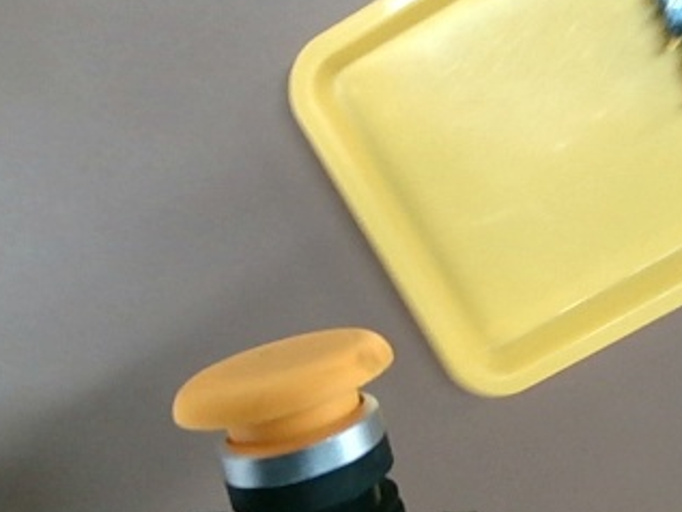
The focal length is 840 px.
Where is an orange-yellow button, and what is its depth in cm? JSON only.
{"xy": [280, 396], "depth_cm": 13.3}
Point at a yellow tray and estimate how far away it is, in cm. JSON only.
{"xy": [519, 140], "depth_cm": 54.1}
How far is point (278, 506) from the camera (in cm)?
13.5
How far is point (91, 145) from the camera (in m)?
0.543
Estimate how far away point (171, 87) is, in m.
0.534
